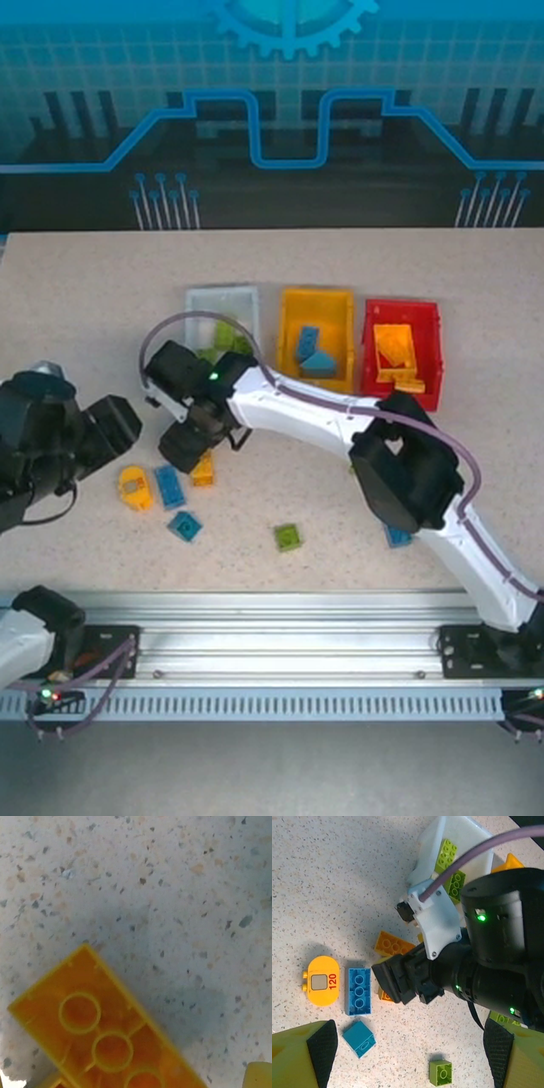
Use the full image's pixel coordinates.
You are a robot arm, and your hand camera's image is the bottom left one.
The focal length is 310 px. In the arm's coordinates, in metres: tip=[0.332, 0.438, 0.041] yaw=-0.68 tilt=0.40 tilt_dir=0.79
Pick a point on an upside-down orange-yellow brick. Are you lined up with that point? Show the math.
Upside-down orange-yellow brick: pixel (112, 1051)
Spot straight below the gripper: (121, 1071)
Gap right in the picture: about -0.003 m
Gap up in the picture: about 0.007 m
Picture right, in the arm's axes = (cos(yaw), sin(yaw)) = (cos(-0.68), sin(-0.68)) = (0.778, -0.629)
Picture up, in the arm's axes = (-sin(yaw), cos(yaw)) = (0.629, 0.778)
Move = gap right * picture right + gap up * picture up = -0.003 * (0.778, -0.629) + 0.007 * (0.629, 0.778) = (0.002, 0.007) m
Goal = tip + move = (0.332, 0.438) + (0.002, 0.007) = (0.334, 0.445) m
Distance to move = sqrt(0.002^2 + 0.007^2) = 0.007 m
Lined up (within 0.02 m)? 0.007 < 0.02, so yes
